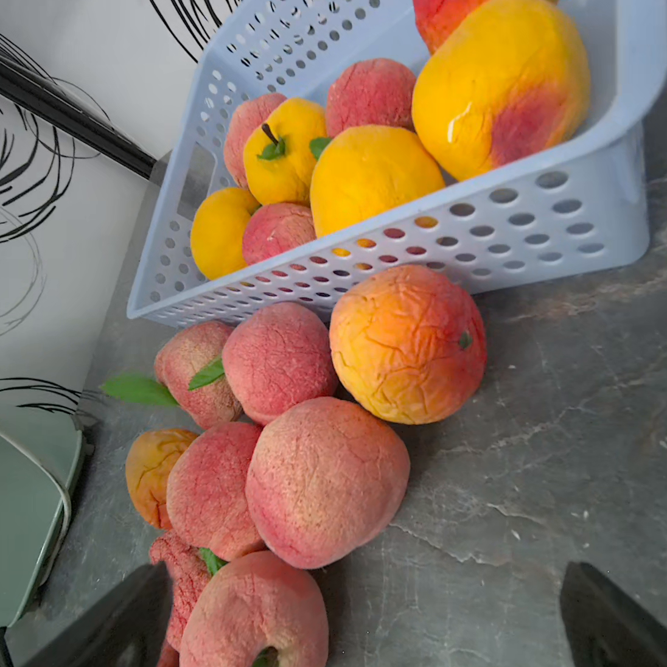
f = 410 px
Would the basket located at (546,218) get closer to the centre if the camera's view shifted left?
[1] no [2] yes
1
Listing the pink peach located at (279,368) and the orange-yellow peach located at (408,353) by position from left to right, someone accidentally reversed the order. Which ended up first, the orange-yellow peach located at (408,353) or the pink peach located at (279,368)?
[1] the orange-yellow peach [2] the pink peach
1
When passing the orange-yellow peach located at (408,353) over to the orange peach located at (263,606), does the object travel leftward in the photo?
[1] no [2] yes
2
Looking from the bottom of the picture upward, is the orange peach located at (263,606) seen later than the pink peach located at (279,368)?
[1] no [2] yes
1
